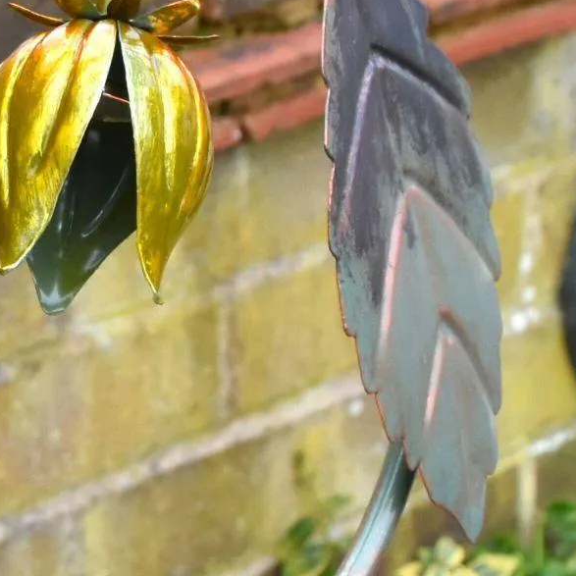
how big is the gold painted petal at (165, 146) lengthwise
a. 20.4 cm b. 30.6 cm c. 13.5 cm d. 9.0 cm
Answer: d
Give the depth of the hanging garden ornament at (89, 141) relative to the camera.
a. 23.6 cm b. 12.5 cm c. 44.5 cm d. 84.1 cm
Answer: d
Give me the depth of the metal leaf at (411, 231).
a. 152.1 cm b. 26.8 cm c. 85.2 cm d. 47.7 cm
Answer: c
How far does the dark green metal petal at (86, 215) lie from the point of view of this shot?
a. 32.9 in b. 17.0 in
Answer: a
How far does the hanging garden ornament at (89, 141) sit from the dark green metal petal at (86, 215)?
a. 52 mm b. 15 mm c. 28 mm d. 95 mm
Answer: c
